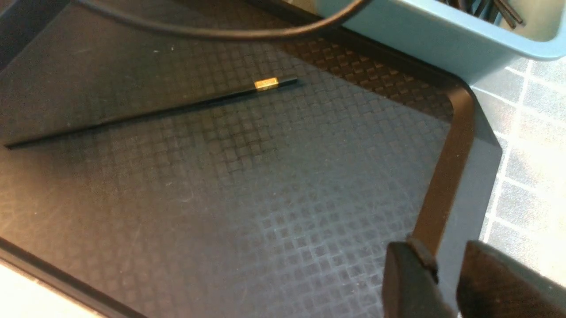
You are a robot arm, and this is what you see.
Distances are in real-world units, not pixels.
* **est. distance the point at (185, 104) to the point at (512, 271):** 30 cm.
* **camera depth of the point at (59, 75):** 35 cm.
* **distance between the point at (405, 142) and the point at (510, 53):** 10 cm.
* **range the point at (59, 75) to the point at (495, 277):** 37 cm.
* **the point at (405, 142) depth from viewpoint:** 35 cm.
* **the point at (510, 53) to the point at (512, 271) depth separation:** 21 cm.
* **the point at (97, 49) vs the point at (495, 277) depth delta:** 27 cm.
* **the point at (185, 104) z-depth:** 35 cm.
